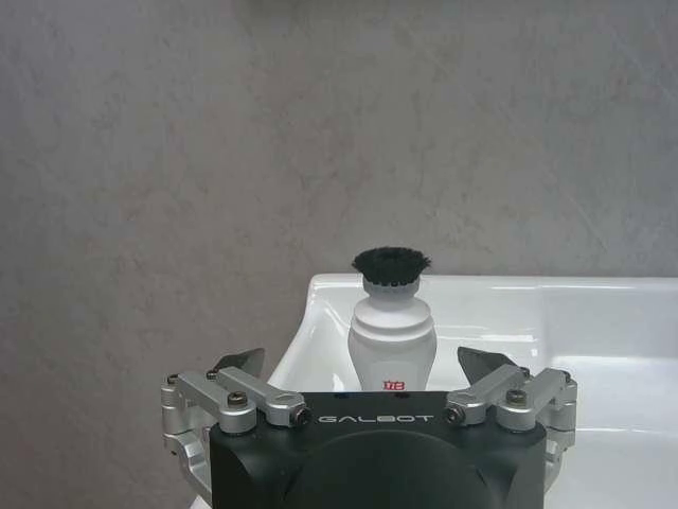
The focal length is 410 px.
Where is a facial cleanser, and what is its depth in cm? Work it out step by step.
Position in the image: (391, 329)
Edges: (352, 319), (432, 319)
Size in the image = 432 - 352 = 80 px
Actual size ≈ 3.6 cm
Distance = focal length * actual size / size in the image = 410 * 3.6 / 80 = 18.4 cm
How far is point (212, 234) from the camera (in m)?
0.400
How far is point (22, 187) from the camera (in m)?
0.415
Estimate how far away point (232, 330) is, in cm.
42.8
